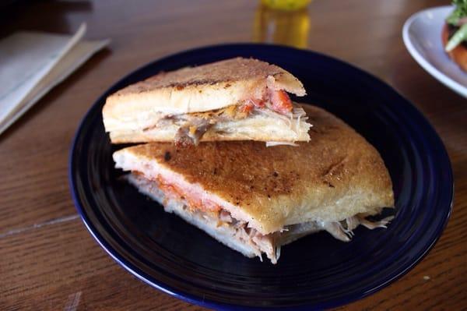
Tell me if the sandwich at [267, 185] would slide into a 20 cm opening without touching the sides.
Yes.
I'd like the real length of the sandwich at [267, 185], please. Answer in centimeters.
16.0 cm.
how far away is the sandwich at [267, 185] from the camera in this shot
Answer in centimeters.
36.6 cm.
